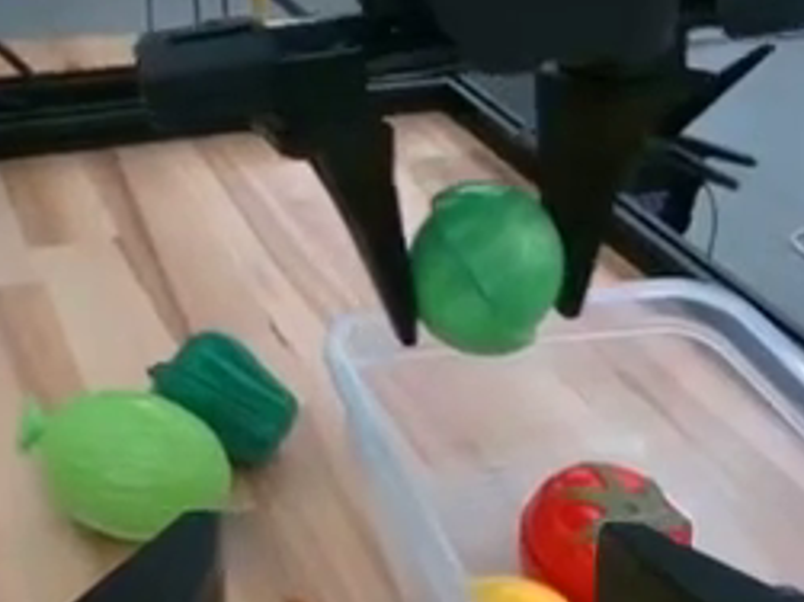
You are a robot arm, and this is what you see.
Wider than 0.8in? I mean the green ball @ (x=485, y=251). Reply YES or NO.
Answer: YES.
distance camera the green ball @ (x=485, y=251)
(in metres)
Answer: 0.297m.
